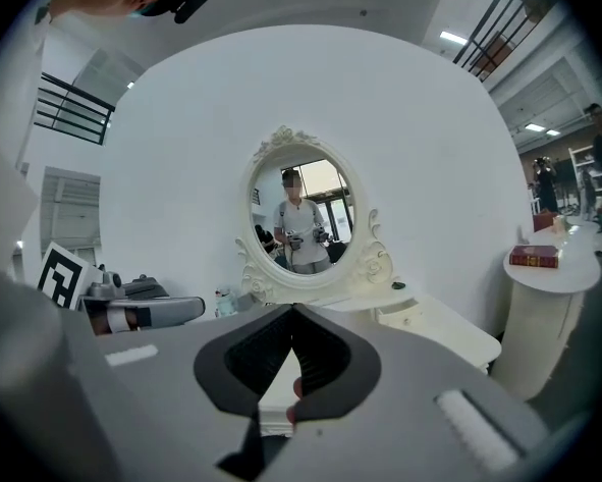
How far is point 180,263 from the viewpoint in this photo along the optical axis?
2.424 feet

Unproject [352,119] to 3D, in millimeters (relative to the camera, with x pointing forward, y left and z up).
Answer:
(570, -243, 549)

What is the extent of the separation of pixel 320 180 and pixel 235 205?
402 millimetres

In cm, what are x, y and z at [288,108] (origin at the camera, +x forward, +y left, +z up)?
(59.4, 5.4, 63.7)

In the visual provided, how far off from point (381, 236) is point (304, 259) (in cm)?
34.4

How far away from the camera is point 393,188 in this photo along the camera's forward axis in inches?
22.76

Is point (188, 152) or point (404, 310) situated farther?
point (188, 152)

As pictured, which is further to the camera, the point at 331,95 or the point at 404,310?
the point at 331,95

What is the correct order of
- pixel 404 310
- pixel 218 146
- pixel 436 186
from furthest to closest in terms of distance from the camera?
1. pixel 218 146
2. pixel 436 186
3. pixel 404 310

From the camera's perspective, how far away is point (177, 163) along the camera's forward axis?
2.261 ft

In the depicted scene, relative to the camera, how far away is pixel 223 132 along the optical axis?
63.9 cm

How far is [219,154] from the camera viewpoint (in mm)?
652

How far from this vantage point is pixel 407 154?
1.826ft

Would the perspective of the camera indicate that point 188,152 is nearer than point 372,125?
No

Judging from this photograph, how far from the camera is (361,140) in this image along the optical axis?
0.575 meters

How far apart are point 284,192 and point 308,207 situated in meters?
0.129

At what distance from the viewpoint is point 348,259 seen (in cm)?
61.0

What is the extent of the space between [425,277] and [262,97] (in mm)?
1201

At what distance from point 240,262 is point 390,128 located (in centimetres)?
93.7

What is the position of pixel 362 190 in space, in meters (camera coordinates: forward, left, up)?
(0.581, -0.248, 0.203)

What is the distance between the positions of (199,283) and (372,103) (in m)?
1.289

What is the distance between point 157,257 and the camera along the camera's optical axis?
2.512 feet

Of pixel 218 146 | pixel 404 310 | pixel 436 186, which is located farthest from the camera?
pixel 218 146
